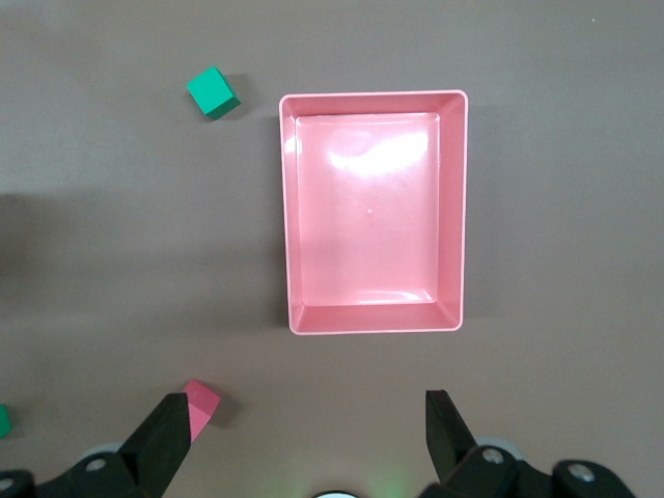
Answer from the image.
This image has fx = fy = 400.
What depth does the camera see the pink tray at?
Roughly 61.6 cm.
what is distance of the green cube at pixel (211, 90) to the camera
It's about 55.5 cm away.
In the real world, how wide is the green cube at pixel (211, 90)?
5.1 cm
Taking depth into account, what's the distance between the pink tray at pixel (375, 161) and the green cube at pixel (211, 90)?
Roughly 25.6 cm.
